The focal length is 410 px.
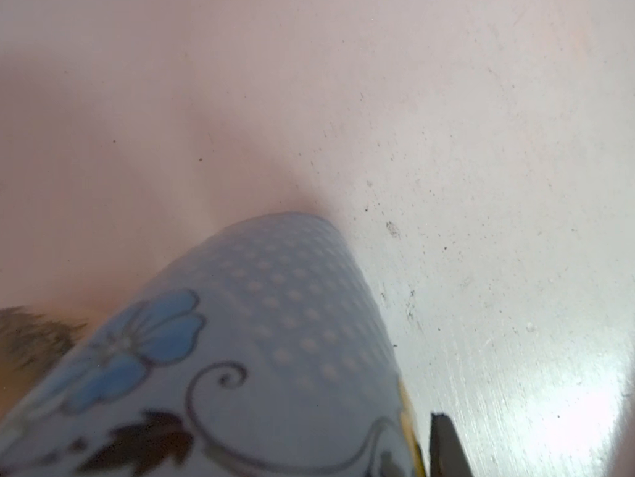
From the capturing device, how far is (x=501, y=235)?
140 mm

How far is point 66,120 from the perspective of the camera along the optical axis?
0.179 m

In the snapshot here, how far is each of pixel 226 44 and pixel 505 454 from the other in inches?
7.14

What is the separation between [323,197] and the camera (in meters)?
0.157

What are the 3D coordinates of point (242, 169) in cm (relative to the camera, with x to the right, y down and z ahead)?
(-2.6, -2.4, 16.3)

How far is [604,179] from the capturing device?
0.126 meters

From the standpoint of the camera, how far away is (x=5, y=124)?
0.610 feet

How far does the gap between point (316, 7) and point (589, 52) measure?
9.4 centimetres

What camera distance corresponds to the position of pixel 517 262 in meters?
0.141

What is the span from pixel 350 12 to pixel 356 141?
0.041m

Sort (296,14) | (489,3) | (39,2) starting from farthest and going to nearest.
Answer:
1. (39,2)
2. (296,14)
3. (489,3)

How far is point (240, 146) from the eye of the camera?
161mm

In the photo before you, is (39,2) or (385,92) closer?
(385,92)

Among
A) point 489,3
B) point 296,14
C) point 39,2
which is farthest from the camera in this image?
point 39,2

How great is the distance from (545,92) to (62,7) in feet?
0.575

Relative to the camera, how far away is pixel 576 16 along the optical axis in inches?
4.63

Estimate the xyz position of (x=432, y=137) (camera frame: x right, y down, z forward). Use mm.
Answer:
(41, -33, 140)

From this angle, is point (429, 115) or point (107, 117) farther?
point (107, 117)

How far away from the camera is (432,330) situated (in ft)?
0.513

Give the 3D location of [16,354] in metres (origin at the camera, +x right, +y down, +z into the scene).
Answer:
(-0.078, 0.028, 0.136)

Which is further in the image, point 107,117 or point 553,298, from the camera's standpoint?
point 107,117

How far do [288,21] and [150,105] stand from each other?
6.0 centimetres
